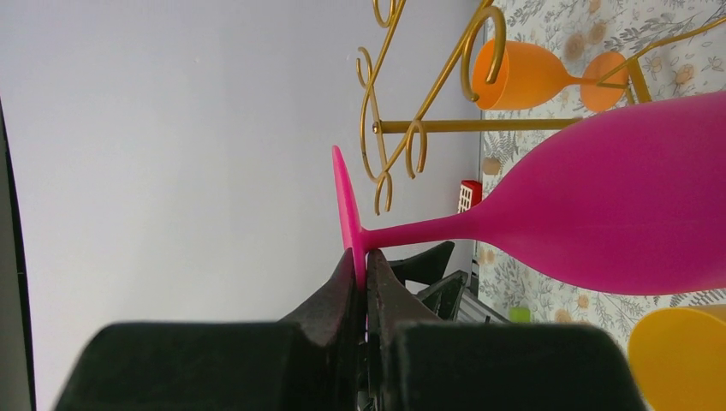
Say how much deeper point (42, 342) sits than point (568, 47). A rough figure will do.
approximately 204 millimetres
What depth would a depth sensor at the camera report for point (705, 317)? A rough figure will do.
approximately 254 millimetres
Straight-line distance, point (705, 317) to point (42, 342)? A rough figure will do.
approximately 1034 millimetres
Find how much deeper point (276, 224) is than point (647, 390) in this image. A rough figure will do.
approximately 554 millimetres
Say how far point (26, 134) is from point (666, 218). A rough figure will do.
approximately 946 millimetres
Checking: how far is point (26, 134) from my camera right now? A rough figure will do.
approximately 691 millimetres
